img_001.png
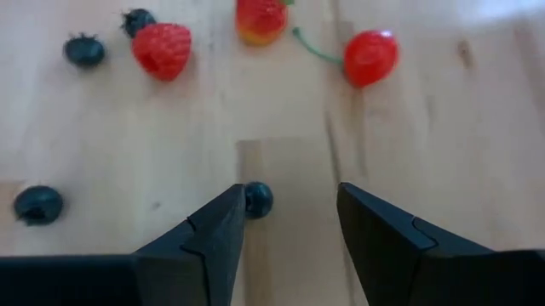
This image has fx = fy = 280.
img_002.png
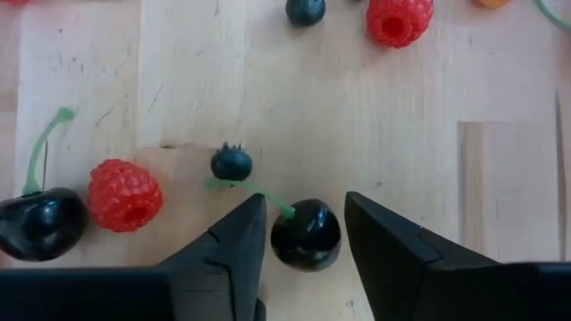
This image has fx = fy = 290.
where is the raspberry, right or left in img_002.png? left
